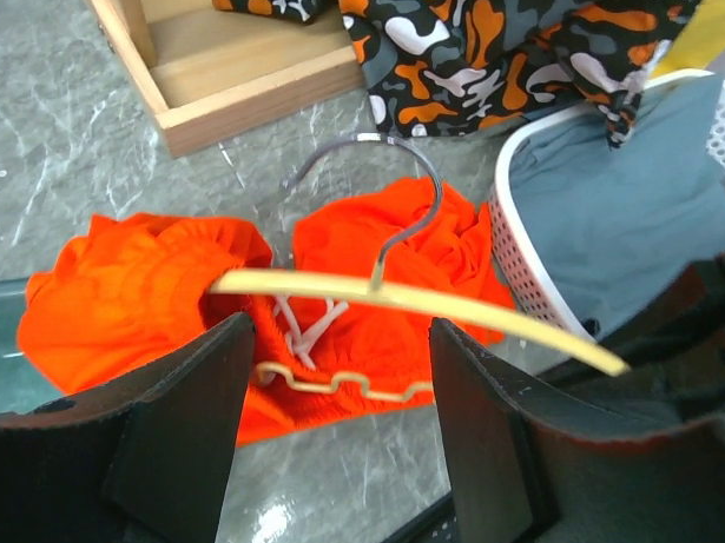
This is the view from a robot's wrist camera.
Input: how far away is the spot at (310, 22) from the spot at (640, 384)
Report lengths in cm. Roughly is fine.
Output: 46 cm
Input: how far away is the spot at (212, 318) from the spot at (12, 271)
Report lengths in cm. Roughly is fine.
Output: 27 cm
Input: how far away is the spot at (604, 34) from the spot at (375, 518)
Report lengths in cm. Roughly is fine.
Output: 41 cm
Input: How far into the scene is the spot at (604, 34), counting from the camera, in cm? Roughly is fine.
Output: 32 cm
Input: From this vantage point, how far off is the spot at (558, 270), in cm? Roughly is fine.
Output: 46 cm
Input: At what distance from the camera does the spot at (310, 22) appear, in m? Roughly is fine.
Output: 0.49 m
